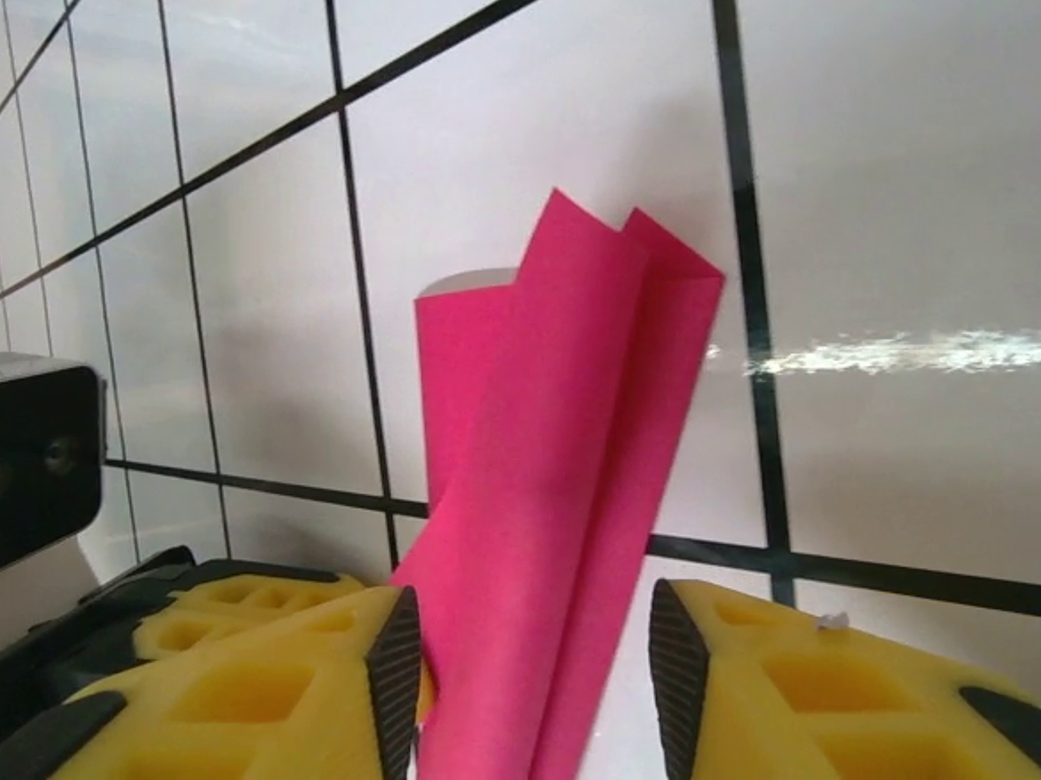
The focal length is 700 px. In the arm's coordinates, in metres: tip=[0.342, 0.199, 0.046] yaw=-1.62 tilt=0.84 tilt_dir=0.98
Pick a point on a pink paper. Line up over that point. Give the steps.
Pink paper: pixel (558, 372)
Where the gripper would land: (676, 553)
Offset right in the picture ≈ -0.008 m
Offset up in the picture ≈ 0.032 m
Picture right, in the arm's axes = (cos(yaw), sin(yaw)) = (cos(-1.62), sin(-1.62)) = (-0.049, -0.999)
Picture up, in the arm's axes = (-sin(yaw), cos(yaw)) = (0.999, -0.049)
Move = offset right × picture right + offset up × picture up = -0.008 × (-0.049, -0.999) + 0.032 × (0.999, -0.049) = (0.032, 0.006) m
Target = tip + move = (0.342, 0.199) + (0.032, 0.006) = (0.374, 0.205) m
Length of the move = √(0.032² + 0.006²) = 0.033 m
Lined up already (within 0.02 m)? 0.033 ≥ 0.02, so no
